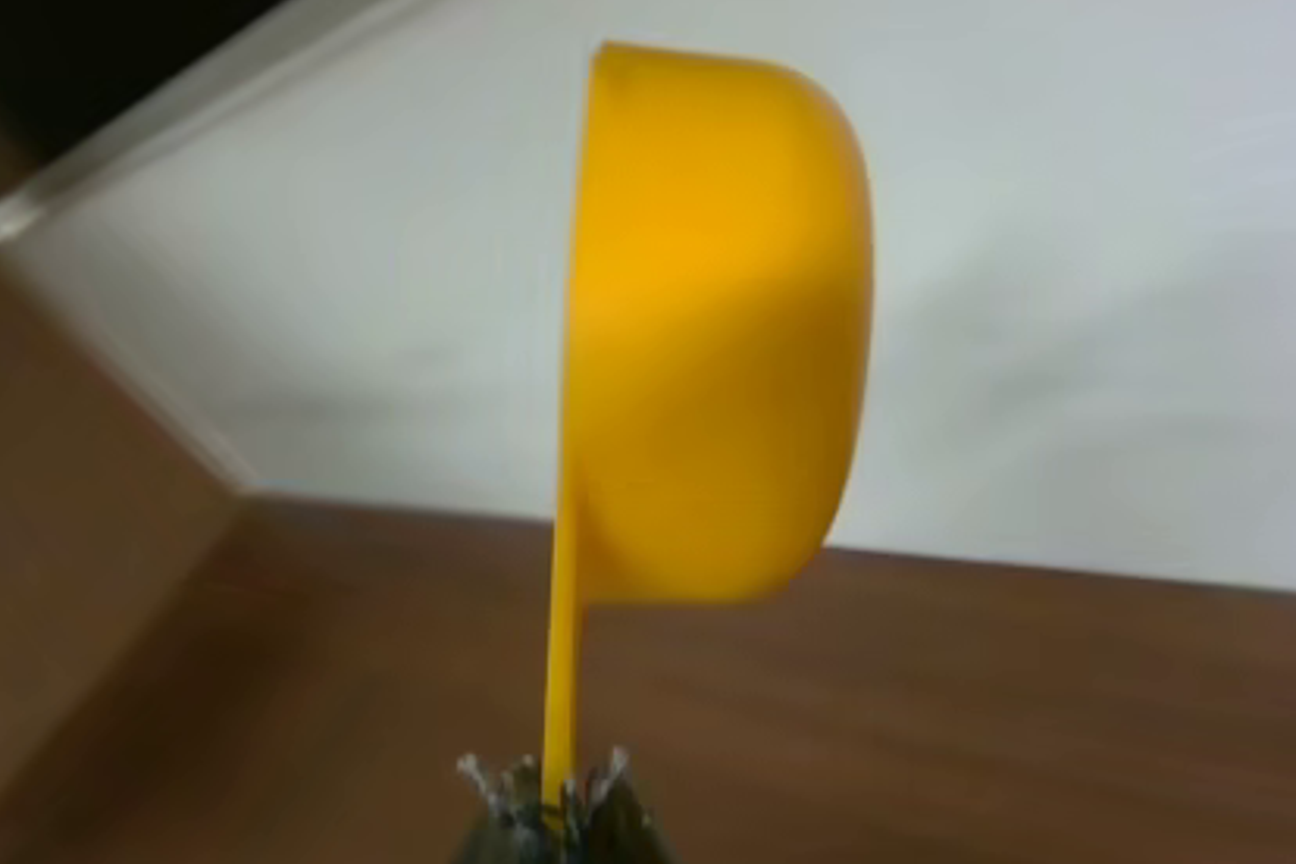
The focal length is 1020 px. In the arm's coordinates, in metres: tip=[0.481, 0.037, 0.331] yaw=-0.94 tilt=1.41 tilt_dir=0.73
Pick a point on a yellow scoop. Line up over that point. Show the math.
Yellow scoop: at (724, 233)
Spot straight below the gripper: below the picture
Gap right in the picture ≈ 0.033 m
Gap up in the picture ≈ 0.047 m
Picture right, in the arm's axes = (cos(yaw), sin(yaw)) = (cos(-0.94), sin(-0.94)) = (0.590, -0.808)
Picture up, in the arm's axes = (-sin(yaw), cos(yaw)) = (0.808, 0.590)
Move = gap right × picture right + gap up × picture up = 0.033 × (0.590, -0.808) + 0.047 × (0.808, 0.590) = (0.057, 0.001) m
Target = tip + move = (0.481, 0.037) + (0.057, 0.001) = (0.538, 0.038) m
Distance to move = √(0.057² + 0.001²) = 0.057 m
Lined up to begin with (within 0.02 m)? 0.057 ≥ 0.02, so no
